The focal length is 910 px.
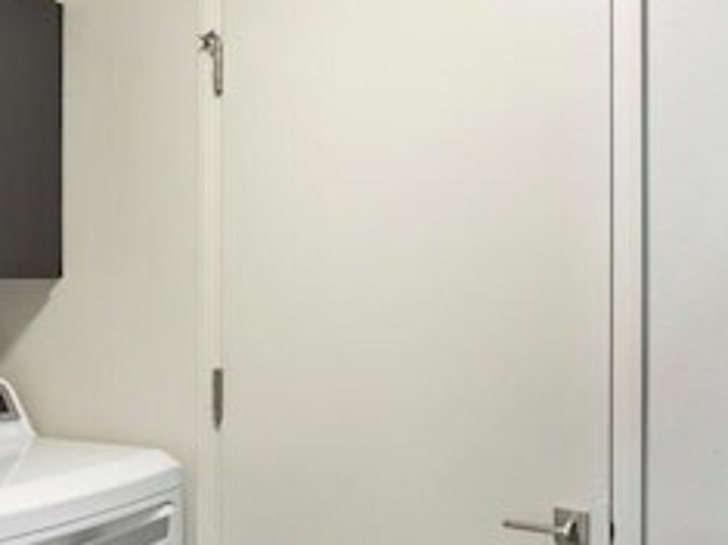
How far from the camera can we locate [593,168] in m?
1.80

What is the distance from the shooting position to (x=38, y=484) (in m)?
1.81

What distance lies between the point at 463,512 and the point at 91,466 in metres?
0.82

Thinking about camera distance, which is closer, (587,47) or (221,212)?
(587,47)

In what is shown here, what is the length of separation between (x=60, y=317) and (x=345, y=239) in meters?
0.94

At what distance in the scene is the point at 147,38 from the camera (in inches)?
91.9

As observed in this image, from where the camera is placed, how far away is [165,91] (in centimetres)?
229

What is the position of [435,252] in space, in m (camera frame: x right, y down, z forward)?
(0.14, -0.04, 1.94)

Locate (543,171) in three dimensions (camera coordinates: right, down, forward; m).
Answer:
(0.35, -0.20, 1.84)

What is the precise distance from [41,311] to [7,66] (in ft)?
2.23

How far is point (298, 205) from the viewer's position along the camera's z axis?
2.10 metres

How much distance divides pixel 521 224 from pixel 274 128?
2.11 ft

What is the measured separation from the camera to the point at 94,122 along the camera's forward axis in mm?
2415

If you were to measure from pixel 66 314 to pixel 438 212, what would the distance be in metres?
1.14

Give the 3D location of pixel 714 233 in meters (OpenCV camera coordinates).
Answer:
(0.63, -0.07, 1.70)

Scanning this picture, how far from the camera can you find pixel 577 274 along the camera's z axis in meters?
1.81

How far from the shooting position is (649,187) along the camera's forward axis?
1.76m

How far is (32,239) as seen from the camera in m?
2.36

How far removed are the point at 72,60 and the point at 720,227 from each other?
1712mm

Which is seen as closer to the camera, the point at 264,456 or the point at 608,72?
the point at 608,72
